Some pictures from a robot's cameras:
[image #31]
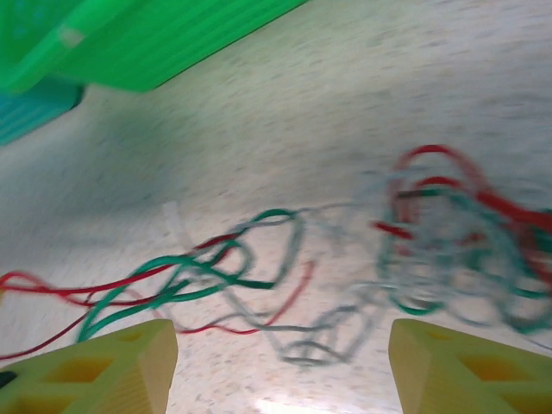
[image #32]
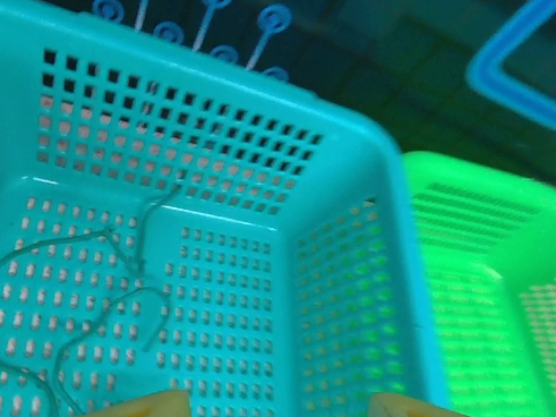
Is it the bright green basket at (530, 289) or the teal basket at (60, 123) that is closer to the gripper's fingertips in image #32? teal basket
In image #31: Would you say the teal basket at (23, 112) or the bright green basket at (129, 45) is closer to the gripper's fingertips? bright green basket
